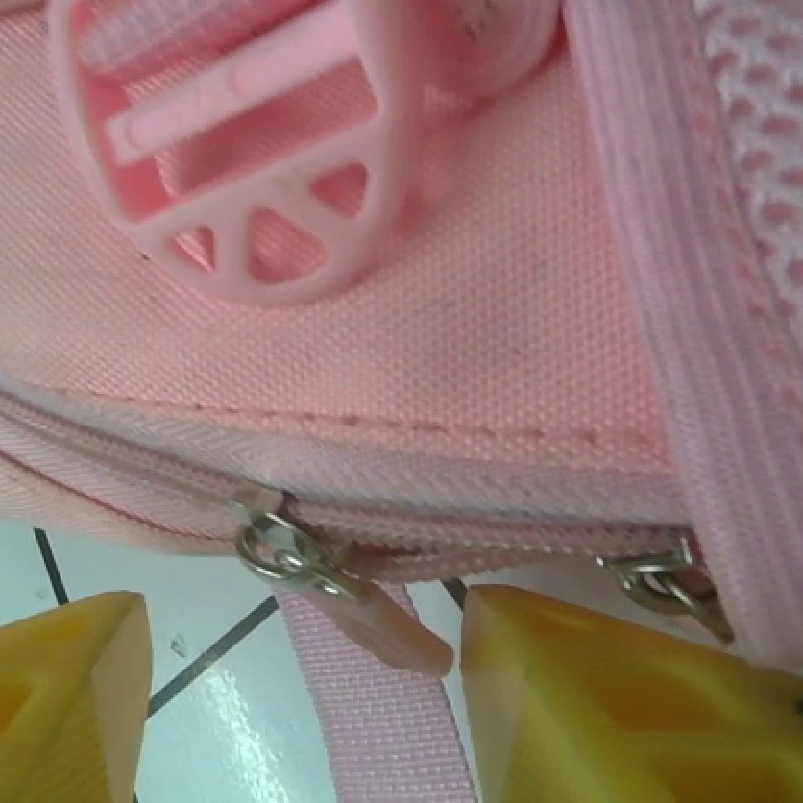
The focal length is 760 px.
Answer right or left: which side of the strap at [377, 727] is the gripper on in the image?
left
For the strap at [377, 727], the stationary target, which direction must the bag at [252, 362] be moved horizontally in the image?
right
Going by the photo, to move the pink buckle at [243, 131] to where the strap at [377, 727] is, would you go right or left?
right
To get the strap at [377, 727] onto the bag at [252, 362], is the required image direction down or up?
up
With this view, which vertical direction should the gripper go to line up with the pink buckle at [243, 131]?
up
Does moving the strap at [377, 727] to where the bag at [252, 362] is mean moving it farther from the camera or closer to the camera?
closer
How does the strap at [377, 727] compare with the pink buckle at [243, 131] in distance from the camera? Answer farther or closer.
farther
